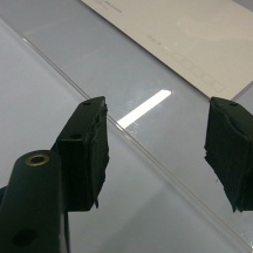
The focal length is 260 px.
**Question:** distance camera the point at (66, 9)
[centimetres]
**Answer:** 24.2 centimetres

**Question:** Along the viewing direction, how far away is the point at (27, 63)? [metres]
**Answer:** 0.199 metres

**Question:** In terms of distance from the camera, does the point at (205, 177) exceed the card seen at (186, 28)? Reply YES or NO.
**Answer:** NO

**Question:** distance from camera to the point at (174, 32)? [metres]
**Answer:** 0.232 metres

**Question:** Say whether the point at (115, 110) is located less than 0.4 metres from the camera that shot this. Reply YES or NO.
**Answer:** YES

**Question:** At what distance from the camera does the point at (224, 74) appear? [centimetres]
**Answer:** 20.5 centimetres

